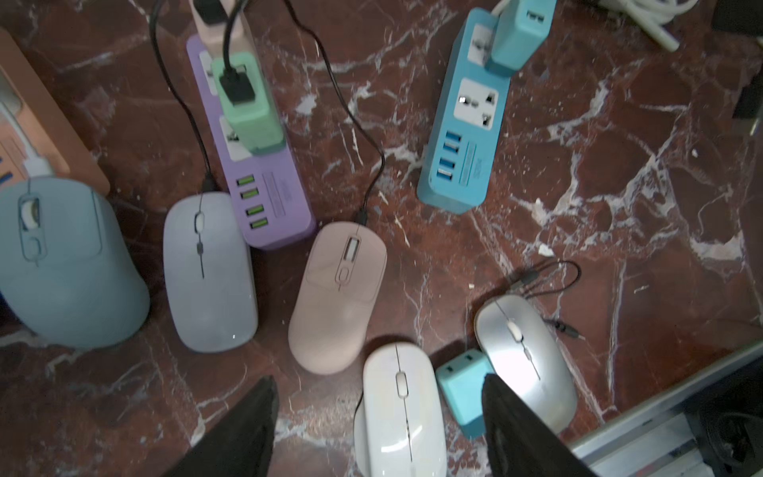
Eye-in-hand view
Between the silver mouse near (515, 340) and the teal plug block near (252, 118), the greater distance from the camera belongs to the silver mouse.
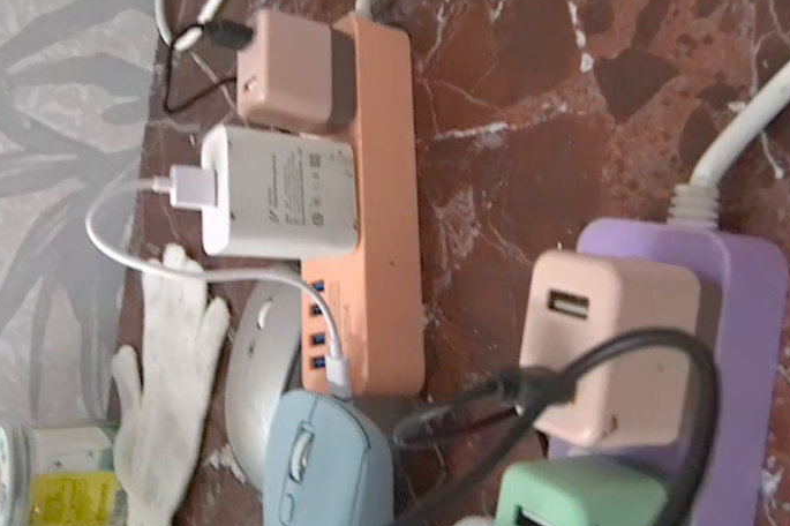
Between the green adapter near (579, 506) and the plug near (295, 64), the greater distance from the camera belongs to the plug.
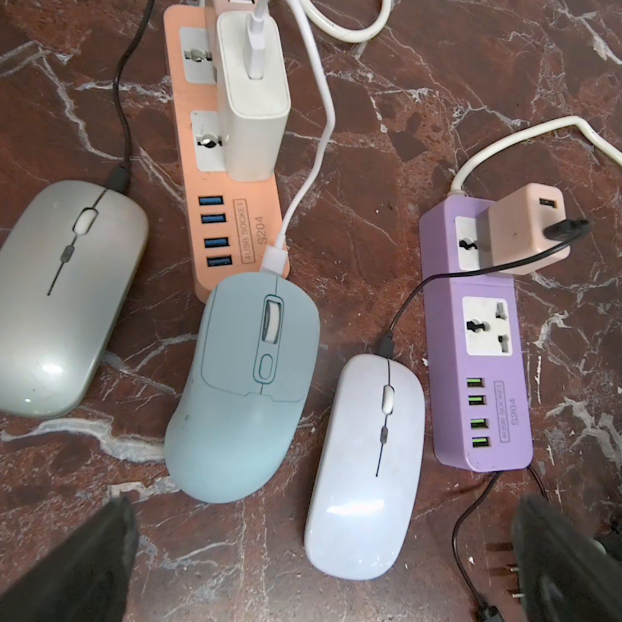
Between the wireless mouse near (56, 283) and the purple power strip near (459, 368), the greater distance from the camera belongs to the purple power strip.
